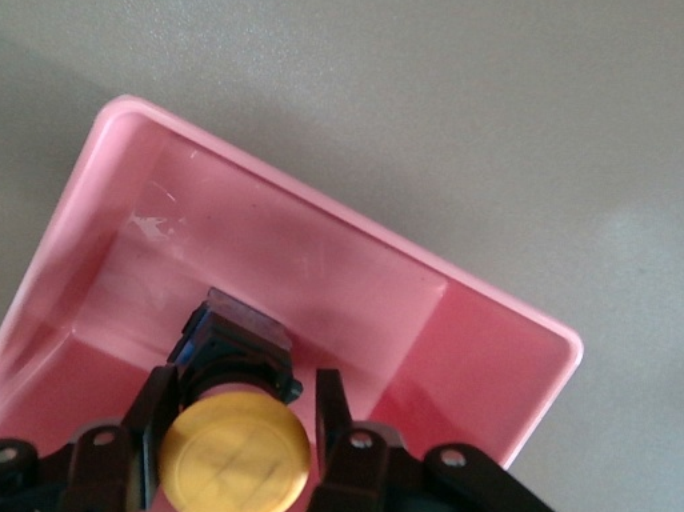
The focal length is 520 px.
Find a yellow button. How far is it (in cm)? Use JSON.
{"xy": [234, 459], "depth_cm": 12.8}
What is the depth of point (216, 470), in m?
0.128
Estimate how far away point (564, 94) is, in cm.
20.0
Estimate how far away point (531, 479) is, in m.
0.234
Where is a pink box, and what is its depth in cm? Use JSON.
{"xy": [168, 215], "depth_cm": 19.4}
